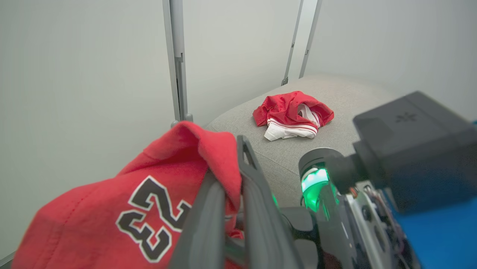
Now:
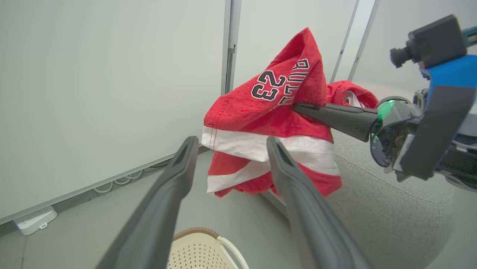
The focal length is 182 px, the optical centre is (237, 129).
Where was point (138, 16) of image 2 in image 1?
[50, 35]
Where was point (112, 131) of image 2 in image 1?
[43, 174]
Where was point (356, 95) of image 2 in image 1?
[308, 107]
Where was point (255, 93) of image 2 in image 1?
moved
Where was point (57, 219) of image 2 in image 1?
out of view
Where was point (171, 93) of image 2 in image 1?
[112, 117]
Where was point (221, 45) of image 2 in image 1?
[165, 53]
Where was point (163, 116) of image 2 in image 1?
[107, 143]
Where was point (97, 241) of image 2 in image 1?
out of view
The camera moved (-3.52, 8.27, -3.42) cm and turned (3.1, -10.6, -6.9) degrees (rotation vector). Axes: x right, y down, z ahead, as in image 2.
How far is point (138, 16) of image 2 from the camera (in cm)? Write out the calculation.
Match in image 1: (50, 35)
Lens distortion: too large to triangulate
Estimated depth ≈ 48.7 cm
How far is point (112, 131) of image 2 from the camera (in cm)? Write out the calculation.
Match in image 1: (43, 174)
Lens distortion: too large to triangulate
Estimated depth ≈ 56.9 cm
